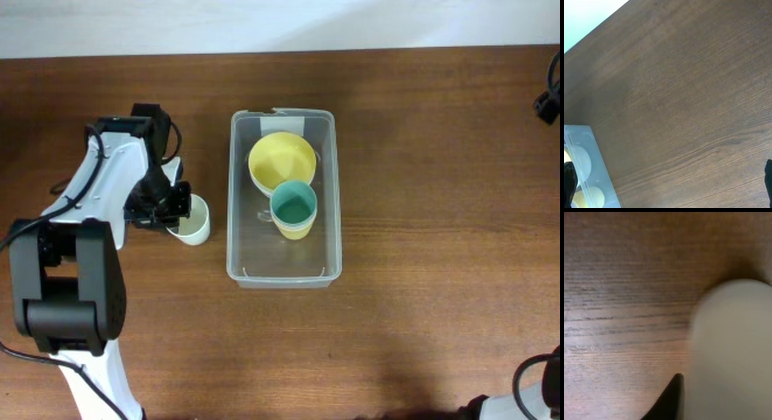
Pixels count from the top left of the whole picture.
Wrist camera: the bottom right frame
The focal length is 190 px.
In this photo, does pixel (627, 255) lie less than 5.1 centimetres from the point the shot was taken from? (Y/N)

N.

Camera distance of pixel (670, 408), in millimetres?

61 millimetres.

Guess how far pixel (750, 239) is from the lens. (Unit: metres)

0.090 metres.

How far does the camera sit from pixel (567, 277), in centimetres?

11.0 centimetres.

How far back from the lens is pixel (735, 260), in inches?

3.8 inches.

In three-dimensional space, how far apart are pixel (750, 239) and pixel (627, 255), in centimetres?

6.3 centimetres.

